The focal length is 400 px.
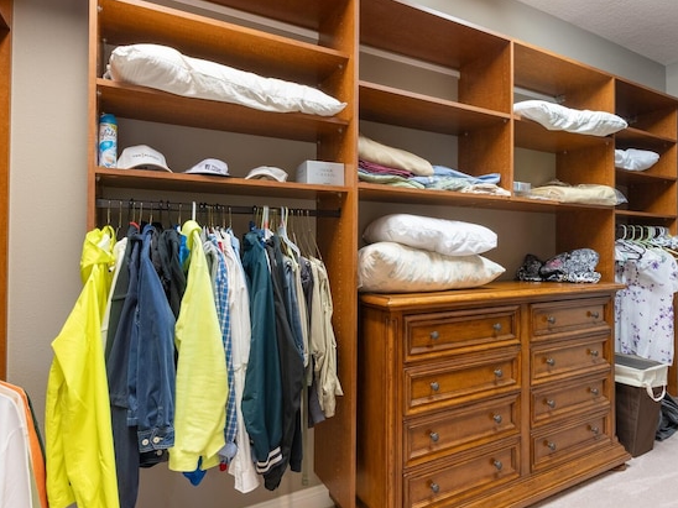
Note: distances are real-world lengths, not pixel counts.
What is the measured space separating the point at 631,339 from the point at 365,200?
2277 mm

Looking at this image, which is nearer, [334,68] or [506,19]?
[334,68]

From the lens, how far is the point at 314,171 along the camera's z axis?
1.54 metres

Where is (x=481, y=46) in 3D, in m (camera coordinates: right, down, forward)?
(0.72, -1.05, 2.00)

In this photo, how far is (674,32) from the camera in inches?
111

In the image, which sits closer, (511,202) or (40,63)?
(40,63)

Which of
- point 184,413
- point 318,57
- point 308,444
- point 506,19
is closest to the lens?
point 184,413

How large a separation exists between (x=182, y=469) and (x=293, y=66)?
1.52 meters

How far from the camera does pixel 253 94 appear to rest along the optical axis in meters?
1.38

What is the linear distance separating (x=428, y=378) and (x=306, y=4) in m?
1.62

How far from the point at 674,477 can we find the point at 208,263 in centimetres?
254

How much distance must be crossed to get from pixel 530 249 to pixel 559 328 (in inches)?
29.3

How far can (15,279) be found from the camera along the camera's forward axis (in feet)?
4.71

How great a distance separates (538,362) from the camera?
187 cm

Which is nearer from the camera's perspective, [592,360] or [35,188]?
[35,188]

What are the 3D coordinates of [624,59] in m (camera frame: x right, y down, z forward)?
(2.22, -1.51, 3.04)

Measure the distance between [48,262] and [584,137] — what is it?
8.69 feet

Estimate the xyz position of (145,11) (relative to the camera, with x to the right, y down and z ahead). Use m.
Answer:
(-0.62, -0.78, 1.31)

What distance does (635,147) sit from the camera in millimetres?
2945

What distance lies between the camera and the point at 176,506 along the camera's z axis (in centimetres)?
164

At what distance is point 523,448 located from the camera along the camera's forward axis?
1814mm

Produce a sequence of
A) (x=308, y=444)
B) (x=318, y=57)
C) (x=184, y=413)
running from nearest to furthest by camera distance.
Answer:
(x=184, y=413) → (x=318, y=57) → (x=308, y=444)

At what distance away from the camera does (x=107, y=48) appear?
1.53 meters
